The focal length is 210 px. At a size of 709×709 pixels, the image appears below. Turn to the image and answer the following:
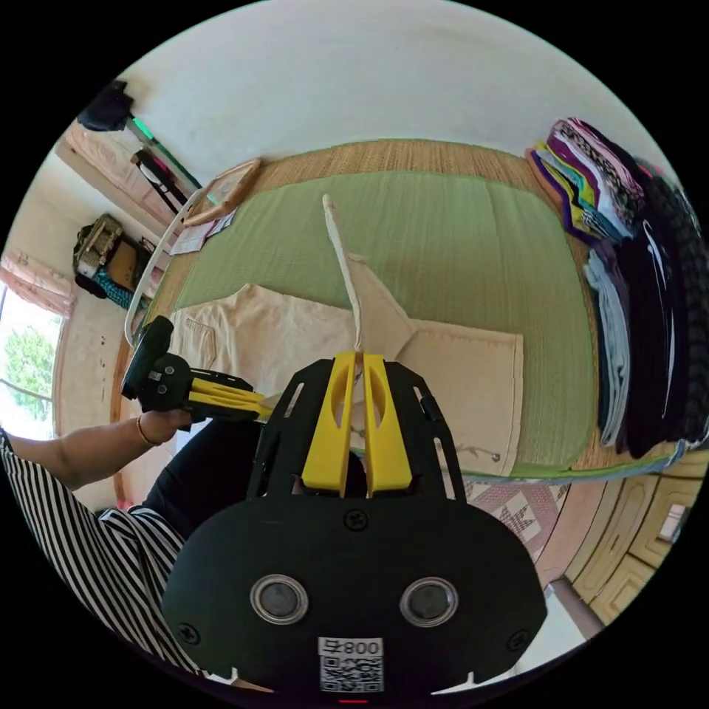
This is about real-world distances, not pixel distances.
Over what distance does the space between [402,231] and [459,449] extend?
41.8cm

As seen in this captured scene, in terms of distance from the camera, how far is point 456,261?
0.337 meters

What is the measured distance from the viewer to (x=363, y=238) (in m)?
0.393

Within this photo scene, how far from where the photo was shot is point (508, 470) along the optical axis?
236mm

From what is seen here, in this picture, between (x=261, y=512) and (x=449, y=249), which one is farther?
(x=449, y=249)

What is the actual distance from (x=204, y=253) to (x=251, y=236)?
228mm

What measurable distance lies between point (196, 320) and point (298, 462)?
0.559 m

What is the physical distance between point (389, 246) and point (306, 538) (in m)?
0.438

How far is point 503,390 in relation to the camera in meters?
0.271

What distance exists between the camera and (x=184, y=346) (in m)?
0.436

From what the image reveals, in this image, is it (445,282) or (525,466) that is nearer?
(525,466)

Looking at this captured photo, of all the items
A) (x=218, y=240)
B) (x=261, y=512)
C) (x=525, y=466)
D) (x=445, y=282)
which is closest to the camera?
(x=261, y=512)

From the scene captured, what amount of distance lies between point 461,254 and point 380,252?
0.158 m

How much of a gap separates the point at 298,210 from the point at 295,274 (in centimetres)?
23.8

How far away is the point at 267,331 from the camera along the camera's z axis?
1.258 ft

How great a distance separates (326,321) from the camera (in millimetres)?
362

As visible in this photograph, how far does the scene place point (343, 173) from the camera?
1.543 ft

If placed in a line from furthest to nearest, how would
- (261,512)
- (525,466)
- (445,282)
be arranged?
(445,282) → (525,466) → (261,512)

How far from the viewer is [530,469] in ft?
0.755

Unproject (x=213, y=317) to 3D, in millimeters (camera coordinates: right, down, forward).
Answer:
(-348, -101, 418)

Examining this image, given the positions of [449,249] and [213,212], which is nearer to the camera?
[449,249]

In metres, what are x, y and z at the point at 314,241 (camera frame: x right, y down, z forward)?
(-0.101, -0.269, 0.419)

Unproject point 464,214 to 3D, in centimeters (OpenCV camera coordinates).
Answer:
(23.6, -32.3, 35.5)
